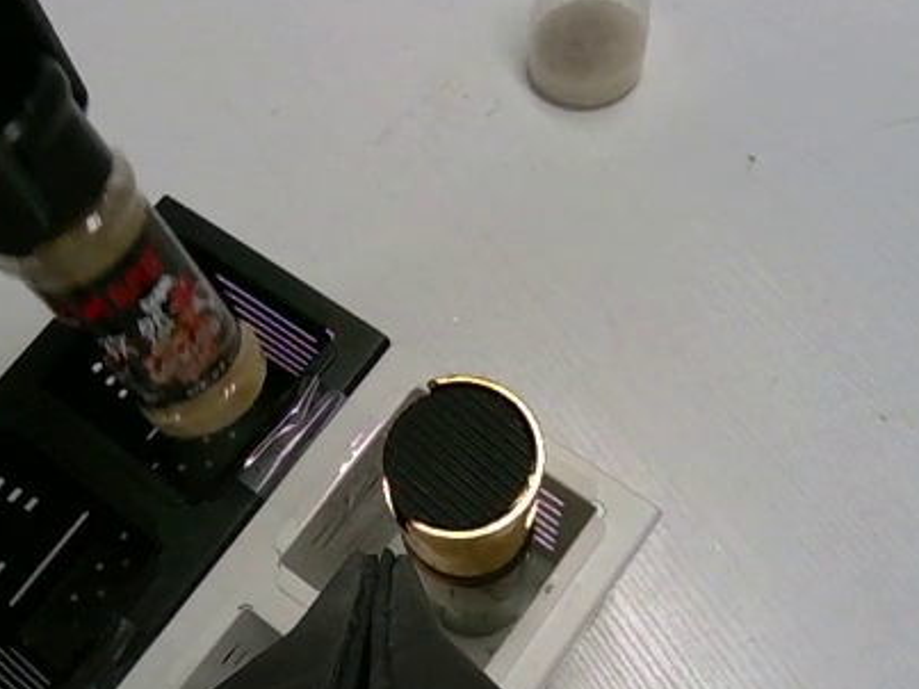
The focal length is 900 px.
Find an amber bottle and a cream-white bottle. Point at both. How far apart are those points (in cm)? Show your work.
Amber bottle: at (466, 500), depth ~ 21.9 cm
Cream-white bottle: at (594, 5), depth ~ 42.3 cm
Difference across the image ~ 24.2 cm
Depth difference = 42.3 - 21.9 = 20.4 cm
Total distance = sqrt(difference across the image**2 + depth difference**2) = sqrt(24.2**2 + 20.4**2) = 31.7 cm
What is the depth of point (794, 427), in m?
0.420
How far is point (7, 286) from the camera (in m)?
0.480
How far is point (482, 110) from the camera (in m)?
0.489
